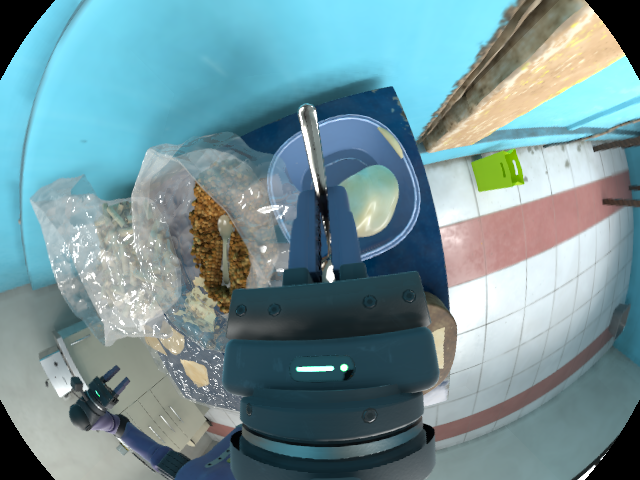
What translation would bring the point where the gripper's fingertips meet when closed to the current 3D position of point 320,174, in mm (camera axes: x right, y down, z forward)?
(-2, -11, -14)

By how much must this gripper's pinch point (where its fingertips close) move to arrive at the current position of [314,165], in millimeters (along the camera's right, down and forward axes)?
(-5, -15, -16)

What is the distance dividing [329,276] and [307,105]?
12.4 cm

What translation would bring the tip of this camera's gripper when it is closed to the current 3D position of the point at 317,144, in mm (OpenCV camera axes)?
(-3, -25, -22)

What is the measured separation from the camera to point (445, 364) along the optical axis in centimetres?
20.0

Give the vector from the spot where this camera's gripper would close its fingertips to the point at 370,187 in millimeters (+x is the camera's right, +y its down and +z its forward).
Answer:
(44, -23, 63)

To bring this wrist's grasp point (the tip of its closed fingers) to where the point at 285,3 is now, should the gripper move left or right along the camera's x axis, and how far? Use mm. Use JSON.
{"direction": "left", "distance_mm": 28}

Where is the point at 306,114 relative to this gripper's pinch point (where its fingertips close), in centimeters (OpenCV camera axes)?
(-0.9, -3.7, -3.3)

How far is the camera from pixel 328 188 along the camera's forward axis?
0.119 metres

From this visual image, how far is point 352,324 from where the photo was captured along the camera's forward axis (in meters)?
0.061

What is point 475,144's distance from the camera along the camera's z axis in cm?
55.8

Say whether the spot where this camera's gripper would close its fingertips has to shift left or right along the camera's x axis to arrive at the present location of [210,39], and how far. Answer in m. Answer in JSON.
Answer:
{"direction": "left", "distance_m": 0.089}

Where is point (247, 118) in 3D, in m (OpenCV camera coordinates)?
(-0.100, -0.168, 0.254)

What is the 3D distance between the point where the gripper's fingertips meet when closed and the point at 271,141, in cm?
16.5

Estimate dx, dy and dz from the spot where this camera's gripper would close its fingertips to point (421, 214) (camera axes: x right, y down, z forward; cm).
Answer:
(11.2, -0.4, 9.5)

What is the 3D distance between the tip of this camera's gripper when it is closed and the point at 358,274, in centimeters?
6.2

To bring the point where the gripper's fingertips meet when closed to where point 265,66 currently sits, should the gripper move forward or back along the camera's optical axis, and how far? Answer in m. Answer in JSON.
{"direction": "forward", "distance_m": 0.033}

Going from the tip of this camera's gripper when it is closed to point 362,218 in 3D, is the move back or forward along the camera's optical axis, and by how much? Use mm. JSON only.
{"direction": "forward", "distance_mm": 63}
